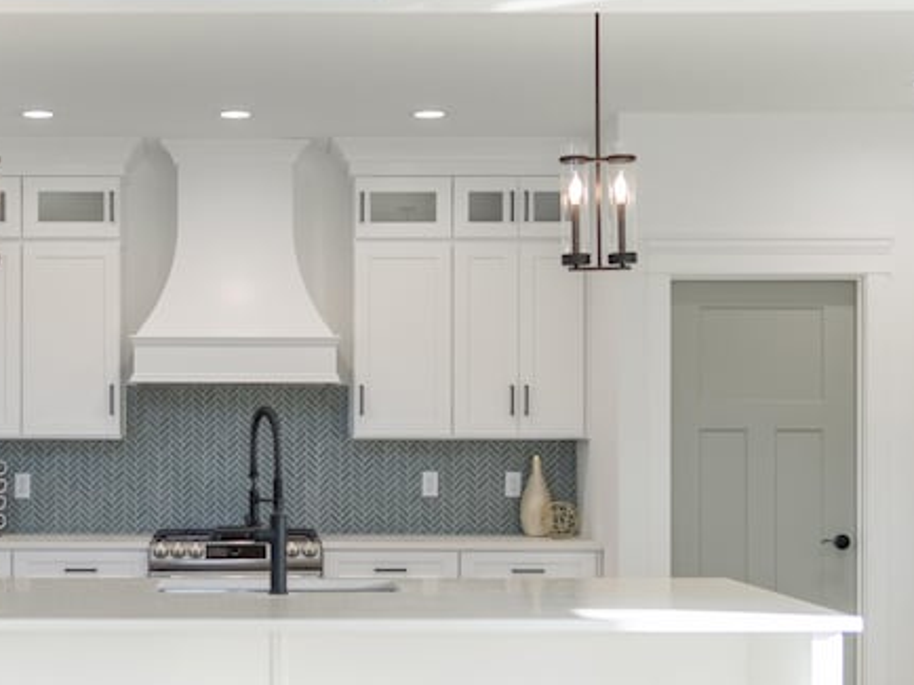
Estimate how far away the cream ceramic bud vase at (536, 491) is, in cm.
694.5
